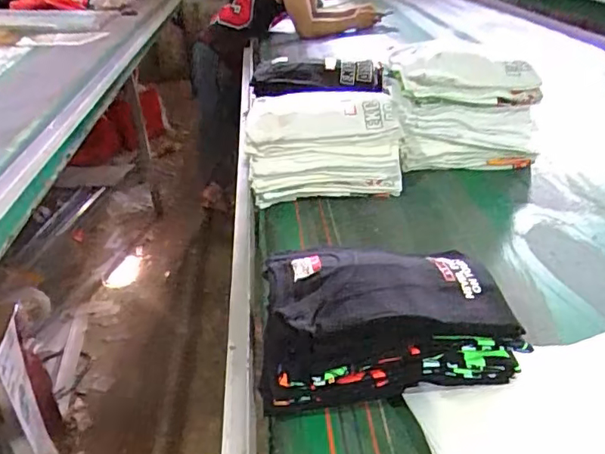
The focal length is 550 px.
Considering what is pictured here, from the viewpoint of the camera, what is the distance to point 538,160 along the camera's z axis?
112.2 centimetres

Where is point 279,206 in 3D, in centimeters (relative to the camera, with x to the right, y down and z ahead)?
(-4.6, -4.1, 108.4)

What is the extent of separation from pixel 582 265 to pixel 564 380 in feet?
0.89

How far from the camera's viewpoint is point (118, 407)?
1781mm

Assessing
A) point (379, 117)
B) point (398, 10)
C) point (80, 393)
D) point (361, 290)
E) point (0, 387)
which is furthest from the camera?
point (398, 10)

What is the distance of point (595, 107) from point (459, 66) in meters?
0.71

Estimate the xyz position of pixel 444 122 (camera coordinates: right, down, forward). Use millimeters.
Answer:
(285, -211, 1103)

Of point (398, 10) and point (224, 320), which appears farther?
point (398, 10)

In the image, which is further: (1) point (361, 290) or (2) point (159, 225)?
(2) point (159, 225)

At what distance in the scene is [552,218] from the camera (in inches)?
38.15

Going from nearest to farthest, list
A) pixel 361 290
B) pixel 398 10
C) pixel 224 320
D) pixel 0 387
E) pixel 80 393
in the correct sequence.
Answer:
1. pixel 361 290
2. pixel 0 387
3. pixel 80 393
4. pixel 224 320
5. pixel 398 10

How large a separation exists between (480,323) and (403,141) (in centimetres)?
57.5

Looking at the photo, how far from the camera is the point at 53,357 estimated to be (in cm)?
196.5

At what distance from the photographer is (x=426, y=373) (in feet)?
1.98

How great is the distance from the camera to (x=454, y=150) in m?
1.12

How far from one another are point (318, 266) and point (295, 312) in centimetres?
8.8

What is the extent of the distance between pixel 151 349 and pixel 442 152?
4.392 feet

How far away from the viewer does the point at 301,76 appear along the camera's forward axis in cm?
122.8

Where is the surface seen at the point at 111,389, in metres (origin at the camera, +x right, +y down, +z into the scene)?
(-0.628, 0.534, 1.805)

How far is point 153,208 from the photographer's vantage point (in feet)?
9.34

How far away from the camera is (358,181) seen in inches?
42.08

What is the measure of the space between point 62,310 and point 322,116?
165.0 centimetres

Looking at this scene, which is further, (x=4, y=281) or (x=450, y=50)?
(x=4, y=281)
